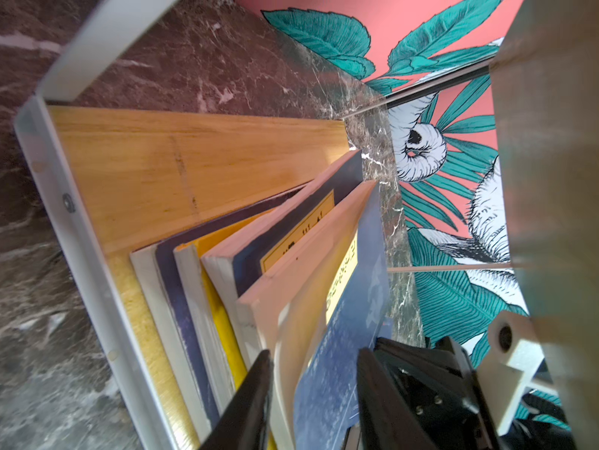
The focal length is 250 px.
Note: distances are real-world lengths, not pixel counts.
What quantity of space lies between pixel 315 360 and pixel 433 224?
2.419 feet

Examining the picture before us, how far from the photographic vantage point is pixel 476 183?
2.179 feet

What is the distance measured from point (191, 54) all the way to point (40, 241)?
15.1 cm

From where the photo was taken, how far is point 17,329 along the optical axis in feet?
0.38

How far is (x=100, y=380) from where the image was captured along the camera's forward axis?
13.6 cm

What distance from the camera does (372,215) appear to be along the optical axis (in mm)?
227

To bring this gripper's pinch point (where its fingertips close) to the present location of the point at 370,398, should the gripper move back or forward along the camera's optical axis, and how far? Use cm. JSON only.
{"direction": "back", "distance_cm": 2.2}

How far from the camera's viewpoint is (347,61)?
447 mm

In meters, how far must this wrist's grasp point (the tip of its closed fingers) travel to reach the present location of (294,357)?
0.02

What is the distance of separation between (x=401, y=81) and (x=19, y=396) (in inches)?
29.83

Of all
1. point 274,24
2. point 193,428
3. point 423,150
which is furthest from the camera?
point 423,150

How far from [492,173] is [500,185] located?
37 millimetres

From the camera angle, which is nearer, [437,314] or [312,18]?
[312,18]

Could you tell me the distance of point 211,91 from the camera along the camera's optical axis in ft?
0.67

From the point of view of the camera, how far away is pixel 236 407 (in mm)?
69

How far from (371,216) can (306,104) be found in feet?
0.59

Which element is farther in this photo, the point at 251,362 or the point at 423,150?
the point at 423,150

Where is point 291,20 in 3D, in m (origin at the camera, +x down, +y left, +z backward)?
(-0.236, 0.009, -0.306)

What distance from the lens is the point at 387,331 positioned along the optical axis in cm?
27.1

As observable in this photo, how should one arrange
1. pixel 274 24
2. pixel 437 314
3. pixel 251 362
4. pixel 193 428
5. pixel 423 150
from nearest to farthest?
pixel 251 362 → pixel 193 428 → pixel 274 24 → pixel 423 150 → pixel 437 314

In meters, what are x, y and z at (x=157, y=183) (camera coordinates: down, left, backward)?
(-0.018, 0.067, -0.124)

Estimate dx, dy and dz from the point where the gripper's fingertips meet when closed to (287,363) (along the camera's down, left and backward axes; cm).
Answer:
(0.7, 0.9, -1.4)

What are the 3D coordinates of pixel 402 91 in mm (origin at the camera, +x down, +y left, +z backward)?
(-356, -295, -694)

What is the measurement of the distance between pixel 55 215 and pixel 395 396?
0.506 feet

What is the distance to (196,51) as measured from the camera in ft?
0.65

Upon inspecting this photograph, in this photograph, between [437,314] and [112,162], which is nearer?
[112,162]

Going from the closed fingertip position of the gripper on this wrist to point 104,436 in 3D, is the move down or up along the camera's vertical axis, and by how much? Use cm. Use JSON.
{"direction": "down", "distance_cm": 5.1}
